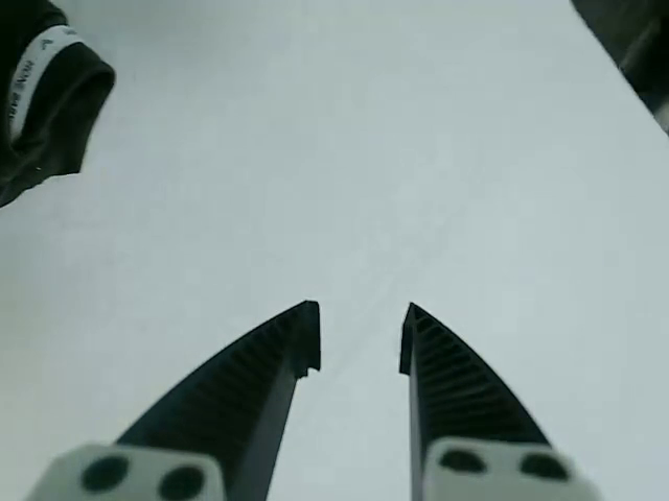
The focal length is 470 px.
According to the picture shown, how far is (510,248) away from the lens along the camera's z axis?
318mm

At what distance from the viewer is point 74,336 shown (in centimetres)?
23.9

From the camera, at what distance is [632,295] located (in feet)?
1.173

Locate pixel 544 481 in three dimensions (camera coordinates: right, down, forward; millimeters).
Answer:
(30, 35, 72)

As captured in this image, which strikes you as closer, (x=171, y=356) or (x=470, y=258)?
(x=171, y=356)

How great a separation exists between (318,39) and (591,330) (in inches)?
10.91

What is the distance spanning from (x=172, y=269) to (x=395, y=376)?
150mm

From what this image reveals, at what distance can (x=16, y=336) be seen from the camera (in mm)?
231

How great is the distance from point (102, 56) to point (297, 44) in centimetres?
9.8

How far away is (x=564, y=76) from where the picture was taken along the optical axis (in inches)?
12.44

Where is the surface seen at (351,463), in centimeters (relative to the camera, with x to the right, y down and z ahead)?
(0.4, 13.4, 29.6)

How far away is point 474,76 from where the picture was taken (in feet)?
0.967

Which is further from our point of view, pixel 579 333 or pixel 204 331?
pixel 579 333

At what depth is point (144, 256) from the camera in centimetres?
24.6

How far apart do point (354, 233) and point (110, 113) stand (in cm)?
14.3

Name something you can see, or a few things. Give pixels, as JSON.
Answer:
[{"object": "dark shirt", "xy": [43, 95]}]

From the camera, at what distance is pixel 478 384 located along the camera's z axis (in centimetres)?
9.8
